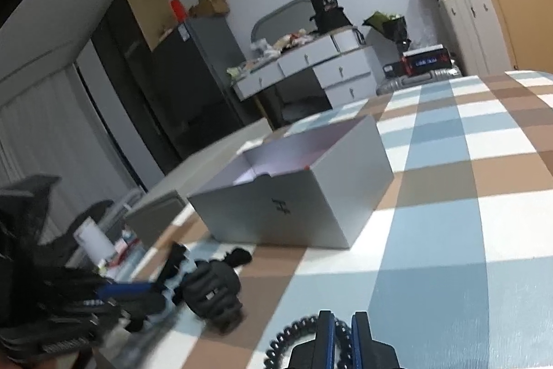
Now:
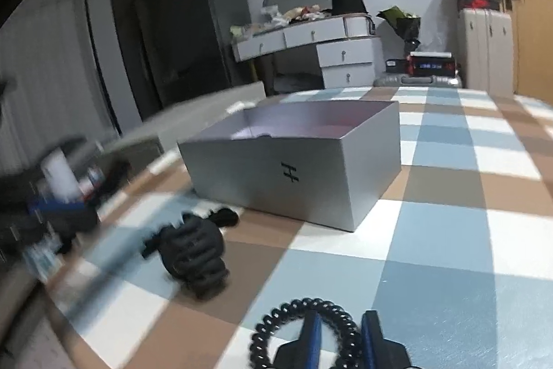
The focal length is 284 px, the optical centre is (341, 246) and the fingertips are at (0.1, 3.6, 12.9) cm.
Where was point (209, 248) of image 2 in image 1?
[222, 286]
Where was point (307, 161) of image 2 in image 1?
[292, 194]
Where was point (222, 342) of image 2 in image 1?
[241, 367]
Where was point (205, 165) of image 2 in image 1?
[215, 213]
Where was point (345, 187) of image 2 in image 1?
[329, 209]
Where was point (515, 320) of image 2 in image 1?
[509, 307]
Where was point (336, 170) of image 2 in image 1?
[317, 195]
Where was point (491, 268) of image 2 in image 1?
[483, 258]
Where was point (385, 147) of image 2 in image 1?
[366, 161]
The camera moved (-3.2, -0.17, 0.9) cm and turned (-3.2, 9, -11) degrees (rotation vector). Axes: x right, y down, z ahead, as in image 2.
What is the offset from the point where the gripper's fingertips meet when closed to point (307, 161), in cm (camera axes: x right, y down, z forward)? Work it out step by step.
In image 1: (292, 194)
Lens distortion: small
Corrected for the turn = (292, 194) rotated by (3.2, -9, 11) degrees = (257, 162)
Parallax in x = 257 - 307 = -50 px
Pixels from centre = 257 - 341 = -84 px
Depth = (focal length * move right - pixels from centre * move ahead) / parallax = (284 * (-3.2) - (-84) * 0.9) / (-50) = (-908.8 - (-75.6)) / (-50) = -833.2 / (-50) = 16.7 cm
Right of the camera ≈ -2.1 cm
Down from the camera ≈ -5.2 cm
Offset = (right, down, depth) - fingertips = (-2.1, -5.2, 16.7) - (0.1, 3.6, 12.9) = (-2.2, -8.8, 3.8) cm
Between the fingers? no
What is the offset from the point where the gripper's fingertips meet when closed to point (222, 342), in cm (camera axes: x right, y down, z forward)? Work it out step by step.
In image 1: (241, 367)
Lens distortion: large, but it mostly cancels out here
Corrected for the turn = (241, 367) rotated by (3.2, -9, 11) degrees = (169, 331)
Parallax in x = 169 - 222 = -53 px
Pixels from centre = 169 - 341 = -172 px
Depth = (focal length * move right - pixels from centre * move ahead) / parallax = (284 * (-3.2) - (-172) * 0.9) / (-53) = (-908.8 - (-154.8)) / (-53) = -754 / (-53) = 14.2 cm
Right of the camera ≈ -6.7 cm
Down from the camera ≈ 5.3 cm
Offset = (right, down, depth) - fingertips = (-6.7, 5.3, 14.2) - (0.1, 3.6, 12.9) = (-6.8, 1.7, 1.3) cm
Between the fingers? no
